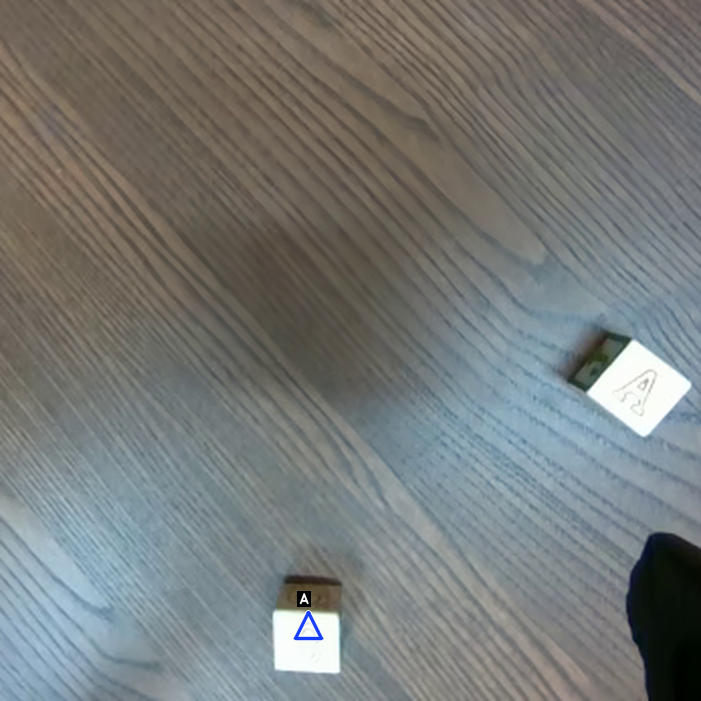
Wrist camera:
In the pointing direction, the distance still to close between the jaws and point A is 142 millimetres.
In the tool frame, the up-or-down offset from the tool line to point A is 179 millimetres down.
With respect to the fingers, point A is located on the right.
